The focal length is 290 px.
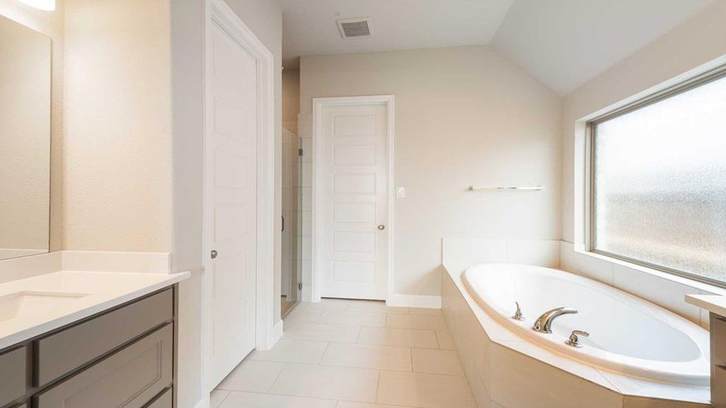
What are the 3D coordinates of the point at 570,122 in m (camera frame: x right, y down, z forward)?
(1.92, -0.75, 2.68)

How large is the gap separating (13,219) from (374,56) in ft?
9.64

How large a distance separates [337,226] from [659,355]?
100 inches

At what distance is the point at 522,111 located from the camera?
2874mm

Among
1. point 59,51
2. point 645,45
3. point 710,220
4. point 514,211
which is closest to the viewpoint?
point 59,51

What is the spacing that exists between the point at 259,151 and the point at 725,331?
7.51ft

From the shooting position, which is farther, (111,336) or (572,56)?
(572,56)

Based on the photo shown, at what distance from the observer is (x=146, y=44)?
1.23m

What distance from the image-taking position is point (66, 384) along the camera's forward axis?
31.1 inches

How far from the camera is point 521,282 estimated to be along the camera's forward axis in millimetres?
2565

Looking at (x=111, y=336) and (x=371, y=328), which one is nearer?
(x=111, y=336)

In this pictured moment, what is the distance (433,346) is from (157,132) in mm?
2210

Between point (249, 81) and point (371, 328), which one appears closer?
point (249, 81)

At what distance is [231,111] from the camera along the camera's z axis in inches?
70.1

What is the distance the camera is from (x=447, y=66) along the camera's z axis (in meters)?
2.98

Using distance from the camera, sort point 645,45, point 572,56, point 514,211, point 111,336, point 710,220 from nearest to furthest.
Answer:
point 111,336 < point 710,220 < point 645,45 < point 572,56 < point 514,211

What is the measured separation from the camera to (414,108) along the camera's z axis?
3.02 metres

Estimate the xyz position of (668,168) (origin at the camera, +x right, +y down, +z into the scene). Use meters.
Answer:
(1.88, -0.22, 1.79)

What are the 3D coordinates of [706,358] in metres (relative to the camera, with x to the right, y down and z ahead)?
(1.35, 0.61, 1.14)

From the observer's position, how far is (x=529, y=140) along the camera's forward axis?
2866 mm

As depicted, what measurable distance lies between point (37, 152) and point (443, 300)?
2.90 meters

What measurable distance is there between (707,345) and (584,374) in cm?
69

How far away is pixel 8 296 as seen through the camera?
95 centimetres
